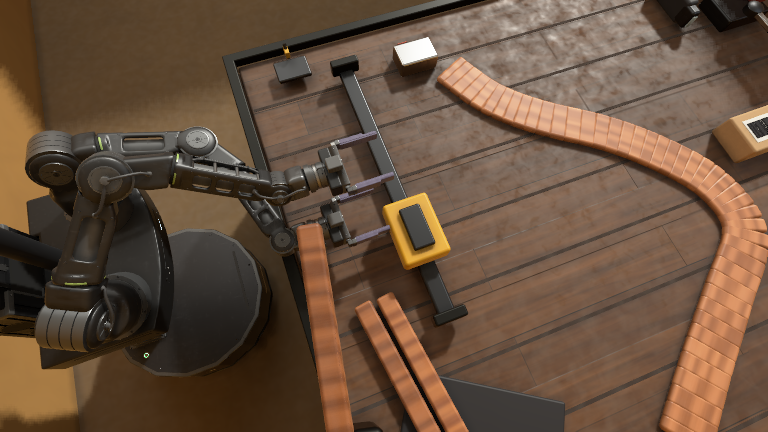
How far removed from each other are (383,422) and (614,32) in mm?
1515

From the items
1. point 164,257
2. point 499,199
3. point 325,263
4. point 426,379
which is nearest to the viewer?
point 325,263

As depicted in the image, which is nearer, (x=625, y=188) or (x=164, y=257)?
(x=164, y=257)

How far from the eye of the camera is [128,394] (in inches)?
67.48

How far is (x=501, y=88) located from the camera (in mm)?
1339

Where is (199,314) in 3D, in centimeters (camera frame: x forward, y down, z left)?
(159.3, 38.7, 72.5)

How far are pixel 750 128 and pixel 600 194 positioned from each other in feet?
1.65

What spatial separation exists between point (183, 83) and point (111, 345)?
1712 millimetres

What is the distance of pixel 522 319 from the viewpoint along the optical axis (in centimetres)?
110.7

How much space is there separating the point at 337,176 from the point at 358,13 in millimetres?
1892

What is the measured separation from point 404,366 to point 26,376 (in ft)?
4.80

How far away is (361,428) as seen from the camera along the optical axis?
91.4cm

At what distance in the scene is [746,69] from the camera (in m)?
1.43

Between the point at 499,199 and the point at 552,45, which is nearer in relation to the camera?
the point at 499,199

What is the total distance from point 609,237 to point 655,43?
792 millimetres

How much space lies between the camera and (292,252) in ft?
3.48

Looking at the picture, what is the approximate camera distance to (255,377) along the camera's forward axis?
1753mm

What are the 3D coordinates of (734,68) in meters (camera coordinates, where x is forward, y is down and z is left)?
(1.427, -0.519, -1.233)

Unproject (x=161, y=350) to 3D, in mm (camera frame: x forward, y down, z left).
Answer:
(1543, 512, 847)

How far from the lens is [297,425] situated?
1.70m

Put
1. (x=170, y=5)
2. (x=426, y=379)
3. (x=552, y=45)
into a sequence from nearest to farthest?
1. (x=426, y=379)
2. (x=552, y=45)
3. (x=170, y=5)

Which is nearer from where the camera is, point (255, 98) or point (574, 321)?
point (574, 321)

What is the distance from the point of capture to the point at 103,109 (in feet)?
7.16
